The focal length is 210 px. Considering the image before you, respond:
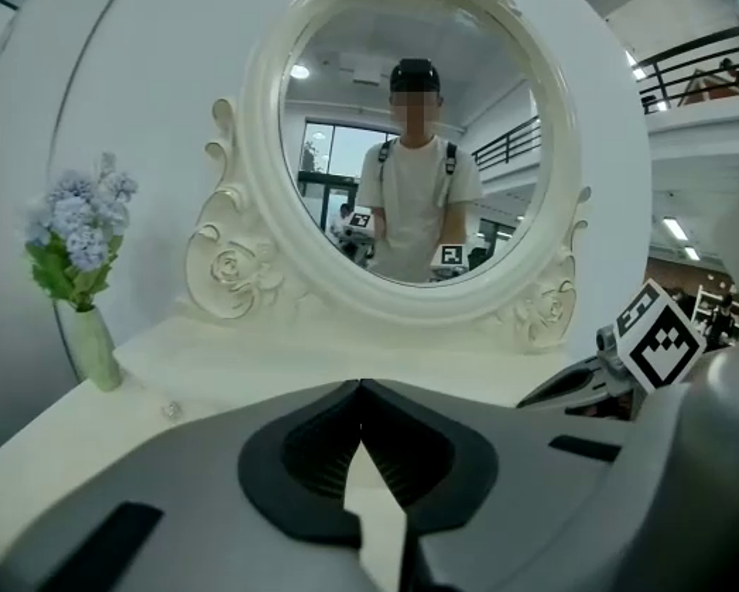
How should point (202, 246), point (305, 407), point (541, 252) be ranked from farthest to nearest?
point (541, 252)
point (202, 246)
point (305, 407)

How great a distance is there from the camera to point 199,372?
0.185 metres

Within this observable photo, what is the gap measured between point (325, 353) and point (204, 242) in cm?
22.8

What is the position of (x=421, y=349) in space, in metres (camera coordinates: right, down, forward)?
(0.079, 0.082, 0.318)

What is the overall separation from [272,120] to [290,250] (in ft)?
0.567

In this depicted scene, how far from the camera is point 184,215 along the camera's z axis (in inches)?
9.76

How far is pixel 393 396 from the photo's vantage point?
9.0 cm

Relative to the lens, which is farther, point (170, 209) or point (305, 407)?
point (170, 209)

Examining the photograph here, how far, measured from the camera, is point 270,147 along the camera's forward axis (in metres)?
0.206

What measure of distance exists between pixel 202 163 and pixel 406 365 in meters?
0.400

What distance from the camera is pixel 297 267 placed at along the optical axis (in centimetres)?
25.7

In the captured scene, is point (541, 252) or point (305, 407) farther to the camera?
point (541, 252)

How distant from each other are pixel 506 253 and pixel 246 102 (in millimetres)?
434

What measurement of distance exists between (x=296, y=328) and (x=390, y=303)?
0.450 ft

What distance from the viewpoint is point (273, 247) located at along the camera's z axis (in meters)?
0.253

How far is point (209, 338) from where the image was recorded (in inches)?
9.66

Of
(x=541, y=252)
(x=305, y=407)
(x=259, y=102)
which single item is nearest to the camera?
(x=305, y=407)

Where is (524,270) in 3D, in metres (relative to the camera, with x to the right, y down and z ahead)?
(0.238, -0.035, 0.289)

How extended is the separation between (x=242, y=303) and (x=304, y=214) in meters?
0.150

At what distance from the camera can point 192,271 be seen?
245 mm

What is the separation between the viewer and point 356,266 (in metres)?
0.272

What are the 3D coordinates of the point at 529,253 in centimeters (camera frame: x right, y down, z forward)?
(24.7, -6.1, 28.6)
